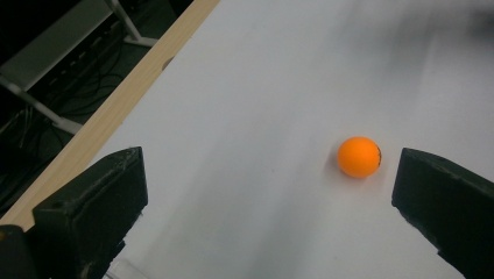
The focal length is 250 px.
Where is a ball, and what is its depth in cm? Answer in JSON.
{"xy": [360, 157], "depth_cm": 23.5}
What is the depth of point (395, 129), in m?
0.280
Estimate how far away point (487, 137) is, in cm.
25.3
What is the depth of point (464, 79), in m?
0.293
